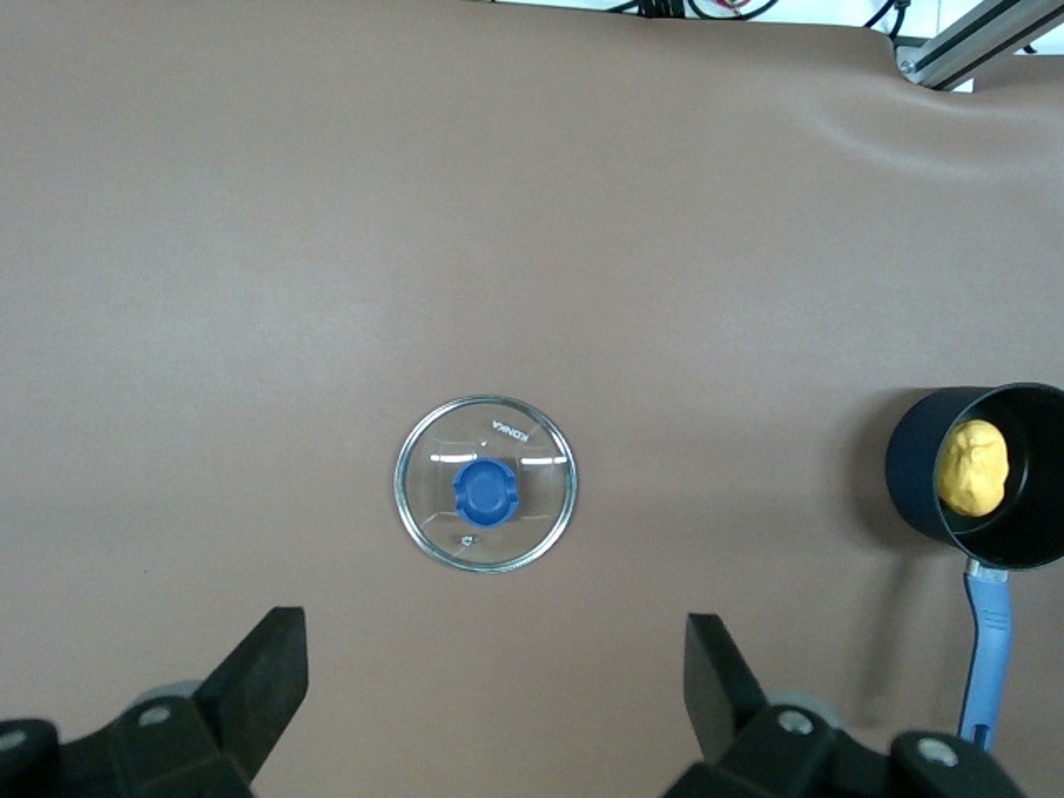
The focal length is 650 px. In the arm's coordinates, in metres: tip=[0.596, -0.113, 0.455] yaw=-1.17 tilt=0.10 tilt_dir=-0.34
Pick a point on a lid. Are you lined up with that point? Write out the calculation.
Lid: at (486, 472)
Spot straight below the gripper: (494, 472)
Error right in the picture ≈ -0.008 m
Error up in the picture ≈ 0.000 m
Picture right, in the arm's axes = (cos(yaw), sin(yaw)) = (cos(-1.17), sin(-1.17)) = (0.390, -0.921)
Picture up, in the arm's axes = (-sin(yaw), cos(yaw)) = (0.921, 0.390)
Move = error right × picture right + error up × picture up = -0.008 × (0.390, -0.921) + 0.000 × (0.921, 0.390) = (-0.003, 0.007) m
New position = tip + move = (0.596, -0.113) + (-0.003, 0.007) = (0.593, -0.106) m
Distance to move = √((-0.003)² + 0.007²) = 0.008 m
Lined up (within 0.02 m)? 0.008 < 0.02, so yes
